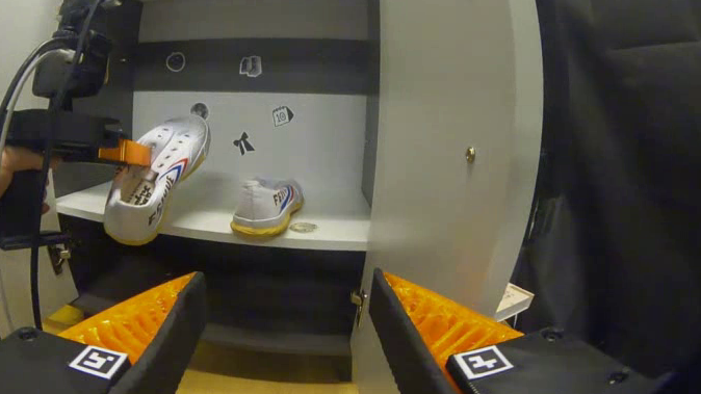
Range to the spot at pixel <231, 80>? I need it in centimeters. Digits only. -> 57.8
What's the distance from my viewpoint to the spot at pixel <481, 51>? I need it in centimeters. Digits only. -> 13.5
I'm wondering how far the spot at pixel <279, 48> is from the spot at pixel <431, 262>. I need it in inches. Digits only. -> 21.9
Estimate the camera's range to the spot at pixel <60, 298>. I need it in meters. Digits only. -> 0.351
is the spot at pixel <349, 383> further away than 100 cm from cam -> No
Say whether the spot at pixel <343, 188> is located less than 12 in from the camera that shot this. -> No
